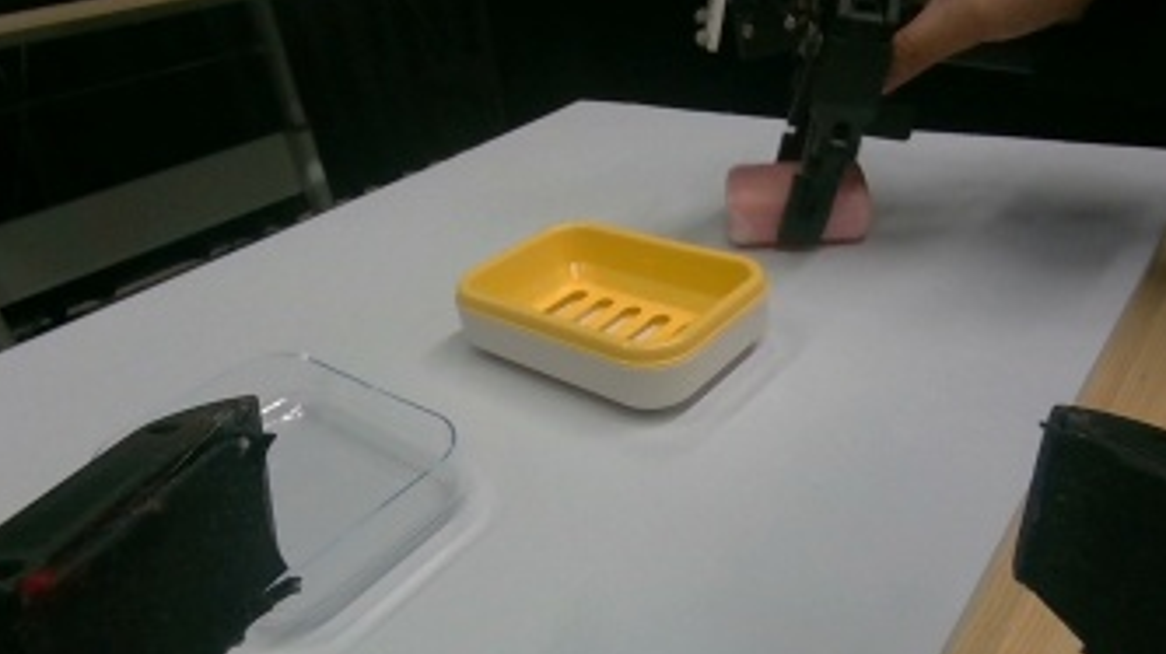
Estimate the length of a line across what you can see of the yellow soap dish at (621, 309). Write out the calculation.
Actual size ~ 13.9 cm
Edges: (464, 280), (751, 346)
Size in pixels = sqrt((751 - 464)**2 + (346 - 280)**2) = 294 px
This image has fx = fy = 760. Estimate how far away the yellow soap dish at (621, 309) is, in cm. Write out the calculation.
Distance from the camera = focal length * actual size / size in pixels = 760 * 13.9 / 294 = 35.9 cm
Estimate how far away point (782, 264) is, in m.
0.421
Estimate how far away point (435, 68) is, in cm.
202.2
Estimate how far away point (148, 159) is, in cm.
176.7
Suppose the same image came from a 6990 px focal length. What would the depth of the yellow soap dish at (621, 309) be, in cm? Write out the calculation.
Distance from the camera = focal length * actual size / size in pixels = 6990 * 13.9 / 294 = 330.5 cm
